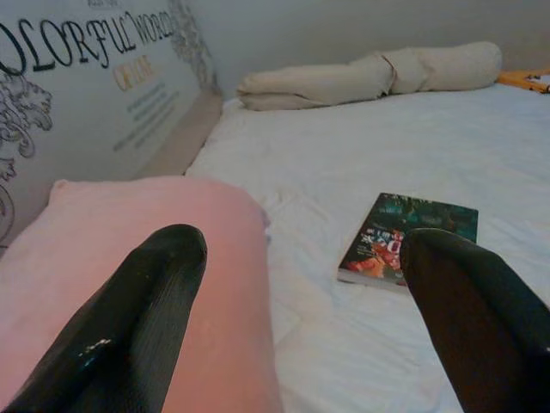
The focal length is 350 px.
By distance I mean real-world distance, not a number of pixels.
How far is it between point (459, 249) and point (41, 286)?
0.852 feet

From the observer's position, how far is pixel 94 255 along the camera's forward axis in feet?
0.865

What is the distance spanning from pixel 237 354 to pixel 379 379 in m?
0.153

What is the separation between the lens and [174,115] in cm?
85.5

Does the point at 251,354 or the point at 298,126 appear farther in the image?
the point at 298,126

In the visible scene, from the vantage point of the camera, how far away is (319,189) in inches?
25.11

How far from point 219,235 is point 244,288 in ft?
0.191

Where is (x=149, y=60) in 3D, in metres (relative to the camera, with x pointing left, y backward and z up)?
(0.283, -0.774, 0.322)

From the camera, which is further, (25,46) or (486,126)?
(486,126)

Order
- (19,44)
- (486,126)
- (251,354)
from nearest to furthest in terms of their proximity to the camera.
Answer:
(251,354)
(19,44)
(486,126)

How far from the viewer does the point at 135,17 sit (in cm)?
74.7

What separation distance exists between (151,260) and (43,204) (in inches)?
15.60

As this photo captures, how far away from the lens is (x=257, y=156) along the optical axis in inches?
31.81

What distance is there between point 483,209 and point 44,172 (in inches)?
23.43

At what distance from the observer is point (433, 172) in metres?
0.653

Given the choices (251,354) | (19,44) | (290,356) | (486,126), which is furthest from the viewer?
(486,126)

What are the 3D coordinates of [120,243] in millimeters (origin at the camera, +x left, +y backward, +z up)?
(124, -278, -29)

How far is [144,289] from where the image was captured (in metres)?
0.067

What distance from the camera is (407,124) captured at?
88.8cm

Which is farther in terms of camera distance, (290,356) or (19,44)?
(19,44)

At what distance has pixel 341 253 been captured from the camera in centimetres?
46.7

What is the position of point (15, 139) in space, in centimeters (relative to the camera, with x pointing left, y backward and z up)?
(28.2, -37.7, 7.2)
